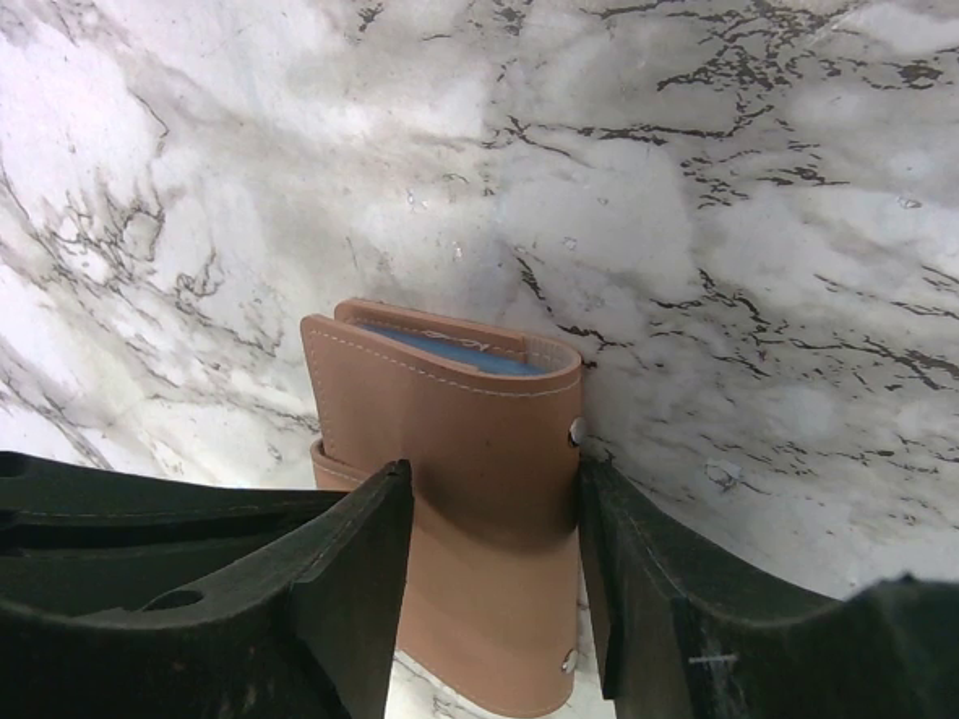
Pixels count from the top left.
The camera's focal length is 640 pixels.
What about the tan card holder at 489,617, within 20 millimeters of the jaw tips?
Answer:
no
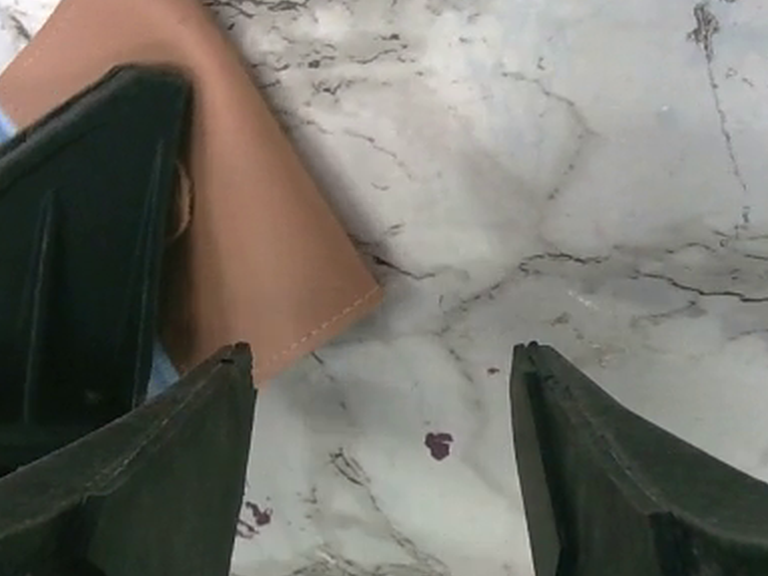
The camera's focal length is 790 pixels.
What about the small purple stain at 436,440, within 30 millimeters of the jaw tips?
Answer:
no
